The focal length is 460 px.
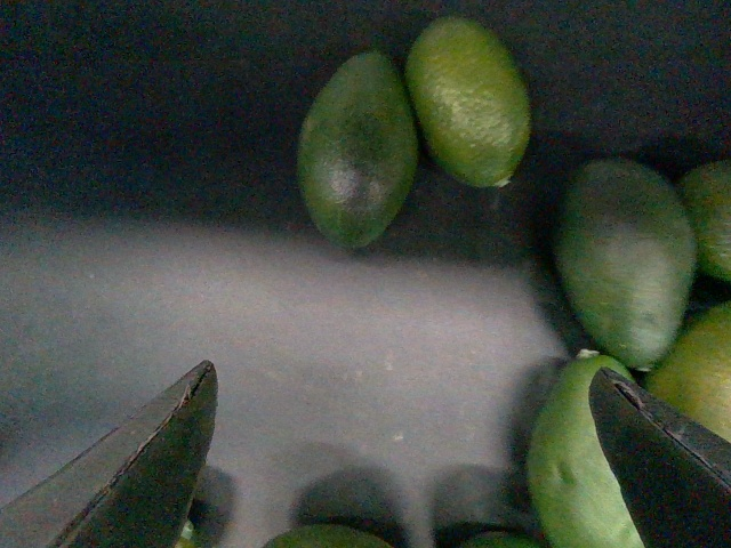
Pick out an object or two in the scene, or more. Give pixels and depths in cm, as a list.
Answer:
- dark green oval avocado (355, 150): 20.3 cm
- brighter green fruit (468, 102): 20.7 cm

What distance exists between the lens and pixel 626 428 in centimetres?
8.7

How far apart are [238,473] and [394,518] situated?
80mm

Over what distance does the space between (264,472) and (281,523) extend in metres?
0.03

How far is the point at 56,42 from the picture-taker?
261 millimetres

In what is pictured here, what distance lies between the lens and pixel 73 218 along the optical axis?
0.24 m

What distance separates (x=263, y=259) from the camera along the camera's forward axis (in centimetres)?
24.2

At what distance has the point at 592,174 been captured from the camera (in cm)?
21.2

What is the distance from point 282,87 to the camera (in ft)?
0.84

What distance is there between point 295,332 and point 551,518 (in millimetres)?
142

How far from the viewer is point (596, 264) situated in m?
0.20

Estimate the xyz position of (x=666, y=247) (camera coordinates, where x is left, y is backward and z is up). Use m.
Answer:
(-0.124, -0.185, 0.013)

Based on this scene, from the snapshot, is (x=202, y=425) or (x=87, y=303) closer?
(x=202, y=425)

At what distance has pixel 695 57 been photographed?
25.1cm

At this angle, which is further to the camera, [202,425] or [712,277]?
[712,277]

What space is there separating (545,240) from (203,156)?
19.0 centimetres

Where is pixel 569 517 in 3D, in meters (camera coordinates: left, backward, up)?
(-0.080, -0.176, -0.093)

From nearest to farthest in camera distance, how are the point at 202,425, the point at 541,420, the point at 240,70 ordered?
the point at 202,425 < the point at 541,420 < the point at 240,70
